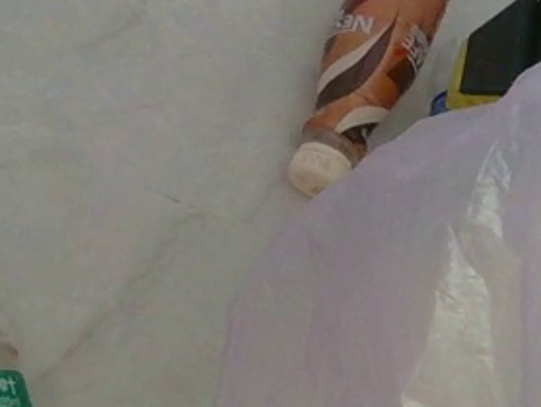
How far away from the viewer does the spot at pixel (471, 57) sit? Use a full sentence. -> Relative to the camera, the spot at pixel (471, 57) sits at a depth of 40.7 cm.
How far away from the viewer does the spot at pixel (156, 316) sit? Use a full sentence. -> Relative to the camera, the spot at pixel (156, 316) sits at a depth of 38.0 cm.
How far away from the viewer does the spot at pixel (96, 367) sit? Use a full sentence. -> Relative to the camera, the spot at pixel (96, 367) sits at a depth of 35.9 cm.
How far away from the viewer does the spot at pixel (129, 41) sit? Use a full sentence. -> Relative to the camera, the spot at pixel (129, 41) sits at a depth of 44.5 cm.
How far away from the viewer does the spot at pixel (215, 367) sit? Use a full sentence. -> Relative to the camera, the spot at pixel (215, 367) sits at a depth of 37.9 cm.
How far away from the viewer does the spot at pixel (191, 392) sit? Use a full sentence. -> Relative to the camera, the spot at pixel (191, 392) sits at a depth of 37.0 cm.
